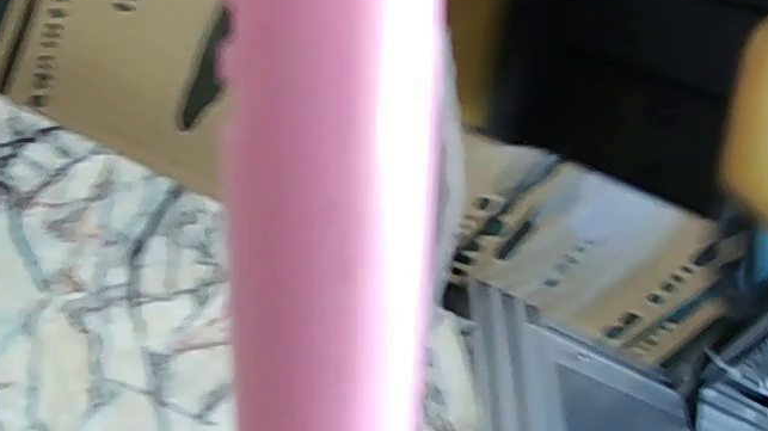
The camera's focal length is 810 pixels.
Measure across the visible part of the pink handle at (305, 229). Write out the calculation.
Real size ≈ 1.2 cm
Opposite edges: (229, 229), (430, 230)
Size in pixels = √((430 - 229)² + (230 - 229)²) = 201 px
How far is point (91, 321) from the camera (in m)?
0.473
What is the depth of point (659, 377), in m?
0.783
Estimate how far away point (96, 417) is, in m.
0.428
